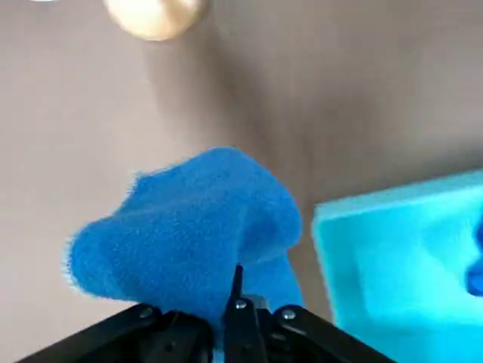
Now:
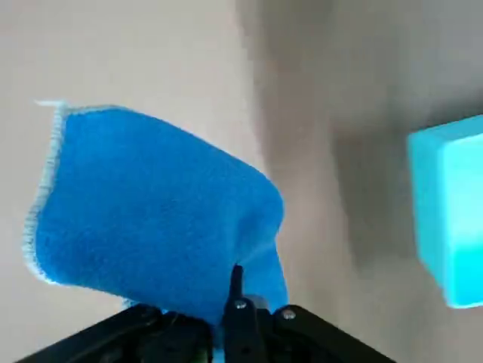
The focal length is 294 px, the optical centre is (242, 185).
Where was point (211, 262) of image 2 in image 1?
moved
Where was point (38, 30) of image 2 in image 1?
[9, 106]
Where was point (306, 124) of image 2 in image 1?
hidden
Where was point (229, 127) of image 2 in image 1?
hidden
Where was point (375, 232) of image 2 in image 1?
hidden
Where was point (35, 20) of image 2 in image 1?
[7, 99]
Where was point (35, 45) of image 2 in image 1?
[5, 117]
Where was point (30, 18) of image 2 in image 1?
[4, 97]
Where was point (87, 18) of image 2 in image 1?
[45, 97]
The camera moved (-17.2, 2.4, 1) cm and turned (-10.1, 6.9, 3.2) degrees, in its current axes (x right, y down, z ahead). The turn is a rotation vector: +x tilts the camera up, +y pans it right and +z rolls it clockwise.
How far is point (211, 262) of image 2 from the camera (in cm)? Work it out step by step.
Match in image 1: it moved, so can't triangulate
Estimated depth ≈ 11.3 cm
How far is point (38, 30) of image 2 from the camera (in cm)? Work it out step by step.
Match in image 1: (9, 106)
Lens distortion: small
With the camera's turn undone = (9, 106) rotated by (10.1, -6.9, -3.2) degrees = (-81, 51)
Parallax in x = -81 − 38 = -119 px
Pixels from centre = -81 − 242 = -323 px
Depth = (focal length × move right − pixels from centre × move ahead) / parallax = (294 × (-17.2) − (-323) × 1) / (-119) = (-5056.8 − (-323)) / (-119) = -4733.8 / (-119) = 39.8 cm
